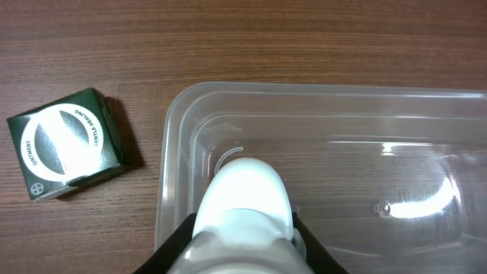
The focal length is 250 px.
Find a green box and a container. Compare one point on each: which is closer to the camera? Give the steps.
Green box: pixel (71, 154), depth ≈ 17.2 cm
Container: pixel (374, 151), depth ≈ 21.5 cm
Depths: 17.2 < 21.5
Answer: green box
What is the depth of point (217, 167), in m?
0.20
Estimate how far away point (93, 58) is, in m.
0.21
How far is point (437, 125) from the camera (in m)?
0.22
